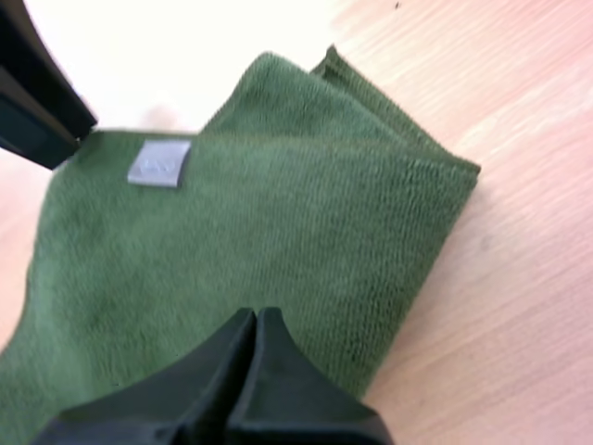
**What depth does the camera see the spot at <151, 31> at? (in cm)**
Maybe 27.3 centimetres.

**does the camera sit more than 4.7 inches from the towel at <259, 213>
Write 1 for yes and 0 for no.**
1

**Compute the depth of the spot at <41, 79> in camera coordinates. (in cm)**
About 17.8 centimetres.

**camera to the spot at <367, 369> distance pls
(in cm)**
Approximately 13.4 centimetres.

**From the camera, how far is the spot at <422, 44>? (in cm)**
The depth is 20.6 centimetres.

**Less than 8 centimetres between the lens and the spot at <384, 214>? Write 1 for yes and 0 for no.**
0

